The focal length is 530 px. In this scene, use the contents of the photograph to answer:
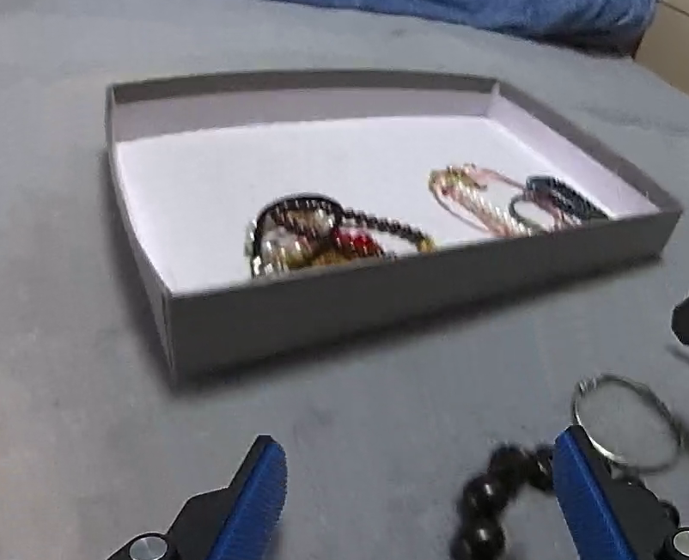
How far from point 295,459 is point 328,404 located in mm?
24

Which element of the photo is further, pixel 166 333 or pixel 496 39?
pixel 496 39

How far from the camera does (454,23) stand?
0.889 meters

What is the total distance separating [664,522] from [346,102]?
0.322 m

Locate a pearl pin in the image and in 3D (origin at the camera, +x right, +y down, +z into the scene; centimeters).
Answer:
(472, 191), at (7.4, -5.3, 30.0)

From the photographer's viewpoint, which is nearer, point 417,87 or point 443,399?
point 443,399

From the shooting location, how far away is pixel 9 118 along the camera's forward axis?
30.2 cm

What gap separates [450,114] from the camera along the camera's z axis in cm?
39.0

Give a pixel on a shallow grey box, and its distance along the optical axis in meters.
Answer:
[387, 302], 0.186 meters

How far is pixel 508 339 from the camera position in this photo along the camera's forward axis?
0.677 feet

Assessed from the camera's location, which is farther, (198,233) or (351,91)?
(351,91)

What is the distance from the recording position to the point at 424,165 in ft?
1.044

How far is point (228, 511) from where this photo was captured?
8.8cm

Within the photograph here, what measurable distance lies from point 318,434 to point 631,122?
59.3cm

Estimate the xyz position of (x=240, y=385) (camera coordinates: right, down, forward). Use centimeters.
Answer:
(-3.5, 3.4, 17.0)

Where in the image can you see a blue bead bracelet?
(558, 197)

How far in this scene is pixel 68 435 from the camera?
0.142 meters

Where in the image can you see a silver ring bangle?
(628, 430)

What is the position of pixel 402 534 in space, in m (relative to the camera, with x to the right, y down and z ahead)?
(0.015, 0.071, 0.134)

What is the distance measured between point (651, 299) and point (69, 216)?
301 millimetres

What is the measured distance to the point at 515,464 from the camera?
14.9 centimetres
